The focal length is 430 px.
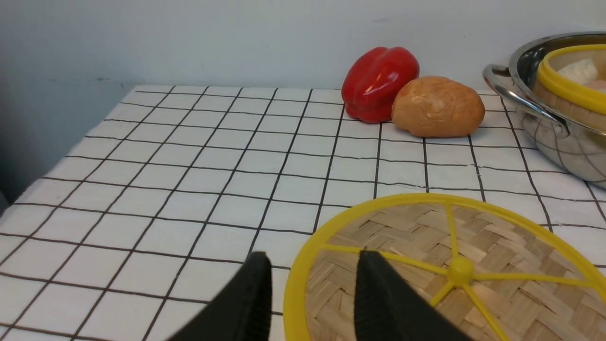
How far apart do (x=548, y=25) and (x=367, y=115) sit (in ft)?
0.80

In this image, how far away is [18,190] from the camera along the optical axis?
0.81 metres

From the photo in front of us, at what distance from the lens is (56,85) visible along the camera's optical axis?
64.9cm

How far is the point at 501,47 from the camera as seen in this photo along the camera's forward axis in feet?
1.75

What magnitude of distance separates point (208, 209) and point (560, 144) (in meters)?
0.32

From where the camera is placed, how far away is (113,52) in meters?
0.60

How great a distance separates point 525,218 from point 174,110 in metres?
0.42

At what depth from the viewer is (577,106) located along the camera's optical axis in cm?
37.0

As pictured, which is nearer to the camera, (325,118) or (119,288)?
(119,288)

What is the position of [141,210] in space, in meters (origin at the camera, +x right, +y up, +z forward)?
(-0.150, -0.032, 0.395)

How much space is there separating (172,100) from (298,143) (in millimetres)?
211

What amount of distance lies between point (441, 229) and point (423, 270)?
0.05 meters

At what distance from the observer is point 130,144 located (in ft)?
1.62

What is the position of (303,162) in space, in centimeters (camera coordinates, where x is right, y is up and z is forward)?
(-0.2, 1.4, 44.8)

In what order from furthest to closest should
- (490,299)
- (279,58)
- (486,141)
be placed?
(279,58) → (486,141) → (490,299)

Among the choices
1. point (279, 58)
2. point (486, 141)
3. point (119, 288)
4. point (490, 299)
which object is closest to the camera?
point (490, 299)

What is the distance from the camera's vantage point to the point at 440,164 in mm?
435

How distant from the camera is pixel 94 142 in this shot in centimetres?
49.8

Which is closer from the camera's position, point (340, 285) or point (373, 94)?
point (340, 285)

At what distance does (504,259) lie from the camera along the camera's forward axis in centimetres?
28.9

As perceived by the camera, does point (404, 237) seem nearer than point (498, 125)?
Yes

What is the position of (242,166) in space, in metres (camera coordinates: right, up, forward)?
(-0.066, 0.010, 0.447)

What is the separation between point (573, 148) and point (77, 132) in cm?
69.0
